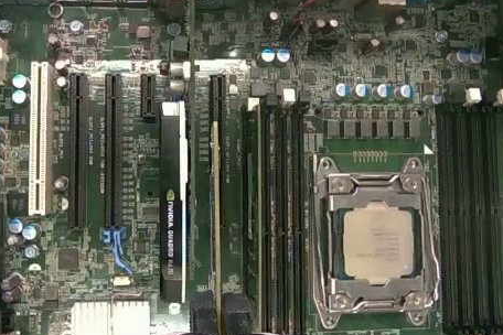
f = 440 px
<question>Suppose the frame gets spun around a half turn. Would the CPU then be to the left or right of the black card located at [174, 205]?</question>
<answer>Left.</answer>
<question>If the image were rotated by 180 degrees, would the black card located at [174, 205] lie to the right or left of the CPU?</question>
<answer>Right.</answer>
